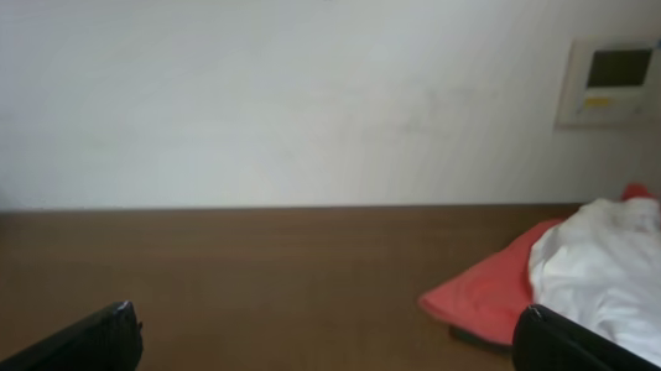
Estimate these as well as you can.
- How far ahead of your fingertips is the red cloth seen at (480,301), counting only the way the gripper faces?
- Roughly 28.3 cm.
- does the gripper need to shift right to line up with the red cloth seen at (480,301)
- Yes.
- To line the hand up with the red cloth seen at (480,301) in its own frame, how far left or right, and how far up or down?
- Right: 17.3 cm and down: 24.6 cm.
